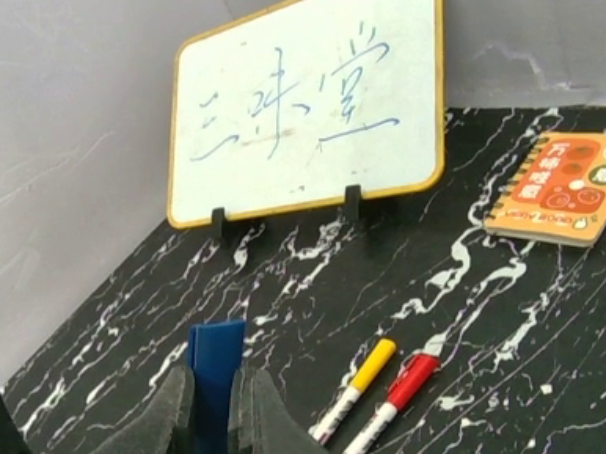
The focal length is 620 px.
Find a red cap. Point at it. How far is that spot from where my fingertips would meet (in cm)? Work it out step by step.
Where the fingertips would meet: pixel (220, 380), depth: about 14.9 cm
Red cap: pixel (421, 366), depth: about 39.4 cm
Ahead = object depth - fingertip depth = 39.4 - 14.9 = 24.5 cm
Right of the fingertips: about 11.5 cm
Down from the fingertips: about 1.9 cm
Total distance = sqrt(ahead^2 + right^2 + down^2) = sqrt(24.5^2 + 11.5^2 + 1.9^2) = 27.1 cm
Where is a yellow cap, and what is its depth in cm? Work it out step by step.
Position in the image: (383, 351)
Edge pixels: (355, 388), (391, 341)
Size in pixels = sqrt((391 - 355)^2 + (388 - 341)^2) = 59 px
Physical size: about 4.1 cm
Distance = focal length * physical size / size in pixels = 620 * 4.1 / 59 = 43.1 cm
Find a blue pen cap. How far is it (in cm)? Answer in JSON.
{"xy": [215, 343], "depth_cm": 14.4}
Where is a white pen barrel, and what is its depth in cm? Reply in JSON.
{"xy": [366, 439], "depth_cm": 38.0}
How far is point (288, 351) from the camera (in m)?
0.481
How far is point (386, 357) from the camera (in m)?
0.418
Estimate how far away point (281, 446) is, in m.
0.094
